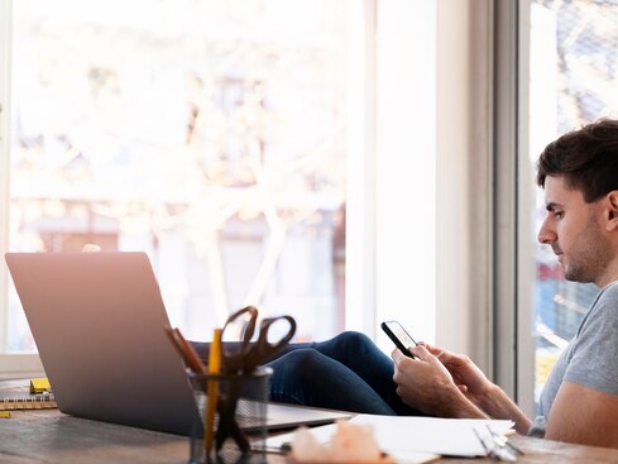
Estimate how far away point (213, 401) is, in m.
1.246
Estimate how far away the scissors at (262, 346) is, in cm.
125.0
